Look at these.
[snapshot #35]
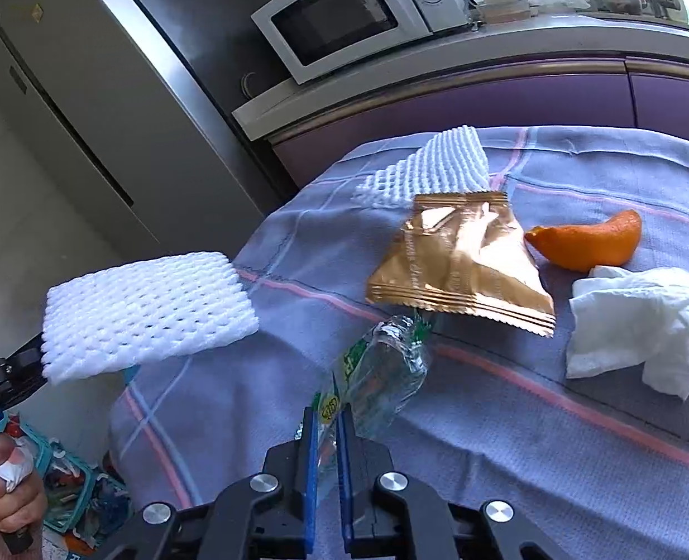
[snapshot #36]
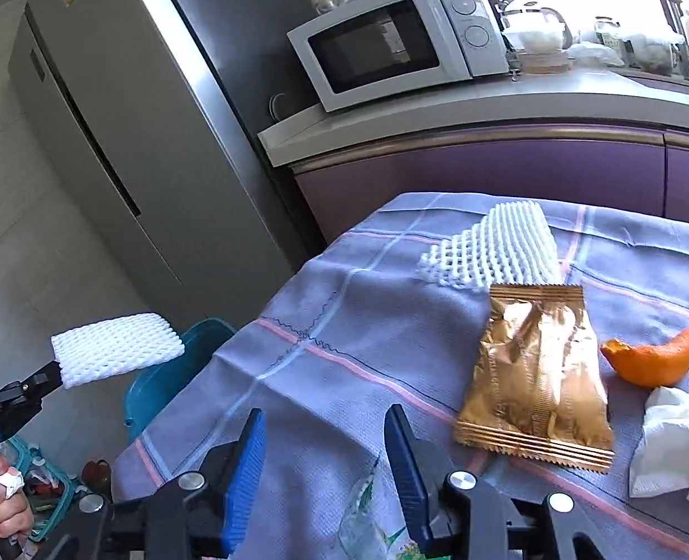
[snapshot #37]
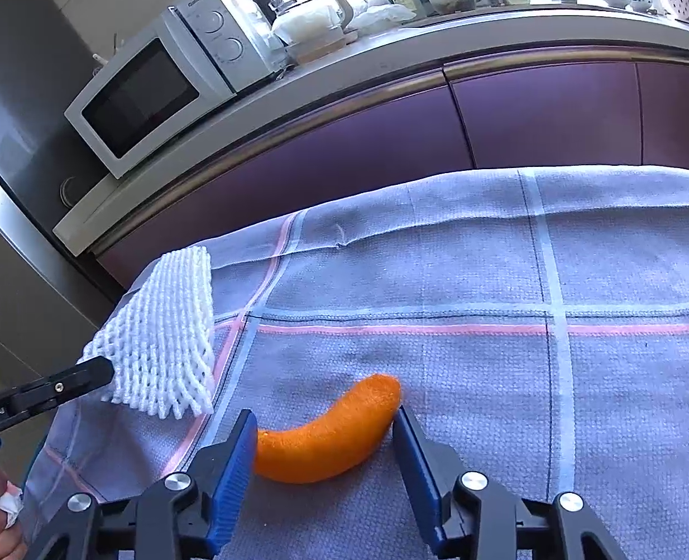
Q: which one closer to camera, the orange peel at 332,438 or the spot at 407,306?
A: the orange peel at 332,438
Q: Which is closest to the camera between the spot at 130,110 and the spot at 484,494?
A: the spot at 484,494
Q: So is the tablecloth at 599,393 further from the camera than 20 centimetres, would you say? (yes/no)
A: no
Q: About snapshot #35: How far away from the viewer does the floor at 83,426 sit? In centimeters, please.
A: 103.0 centimetres
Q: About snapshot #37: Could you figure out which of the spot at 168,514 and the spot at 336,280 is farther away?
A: the spot at 336,280
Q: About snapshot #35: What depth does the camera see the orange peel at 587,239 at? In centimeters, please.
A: 13.8 centimetres
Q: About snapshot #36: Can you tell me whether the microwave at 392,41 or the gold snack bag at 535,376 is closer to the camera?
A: the gold snack bag
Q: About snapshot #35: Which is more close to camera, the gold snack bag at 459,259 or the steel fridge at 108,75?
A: the gold snack bag
